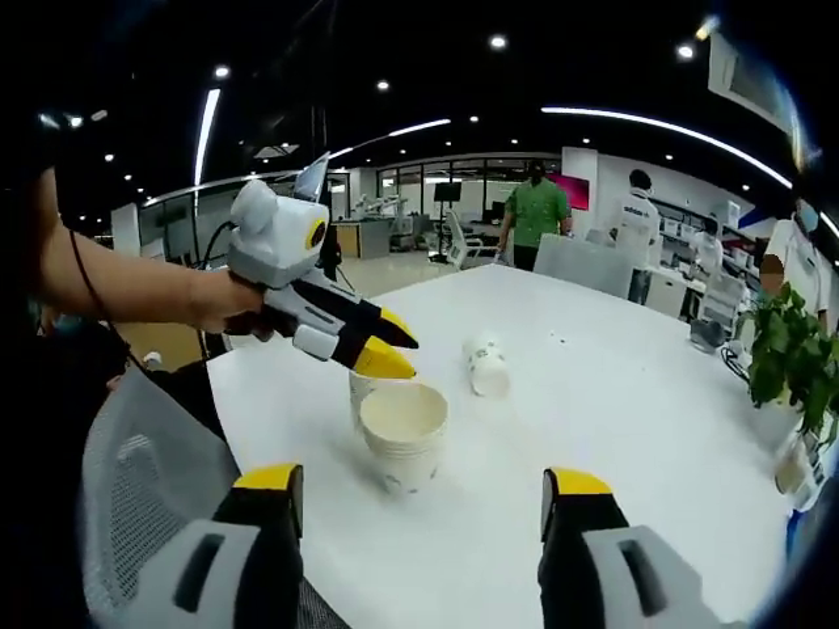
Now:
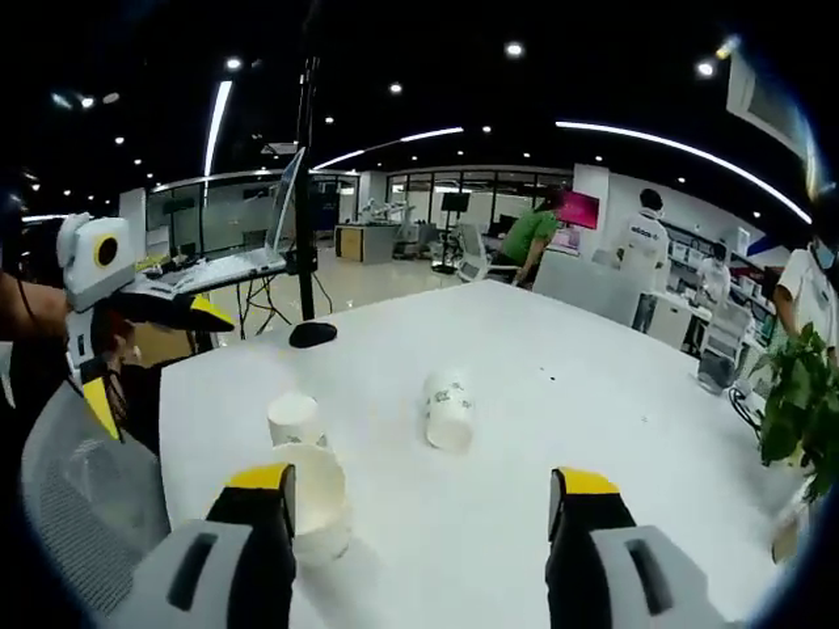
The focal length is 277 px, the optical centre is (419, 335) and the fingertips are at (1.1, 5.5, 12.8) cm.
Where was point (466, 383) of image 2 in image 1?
[498, 342]
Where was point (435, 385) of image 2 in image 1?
[474, 346]
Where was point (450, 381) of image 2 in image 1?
[486, 341]
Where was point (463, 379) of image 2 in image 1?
[496, 339]
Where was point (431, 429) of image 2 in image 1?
[476, 380]
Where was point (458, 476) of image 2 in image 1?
[503, 415]
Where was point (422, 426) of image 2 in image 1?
[468, 379]
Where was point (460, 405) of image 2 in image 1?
[498, 359]
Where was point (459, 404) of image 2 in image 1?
[496, 358]
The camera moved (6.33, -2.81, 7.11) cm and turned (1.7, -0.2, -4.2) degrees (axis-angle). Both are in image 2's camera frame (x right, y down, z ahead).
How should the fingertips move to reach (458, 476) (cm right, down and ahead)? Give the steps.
In image 1: (503, 415)
Lens distortion: too large to triangulate
Depth by eye ≈ 27.5 cm
Right of the camera ≈ 4.2 cm
Down from the camera ≈ 15.6 cm
Offset = (right, down, depth) - fingertips = (4.2, 15.6, 27.5) - (1.1, 5.5, 12.8) = (3.1, 10.1, 14.7) cm
Between the fingers? no
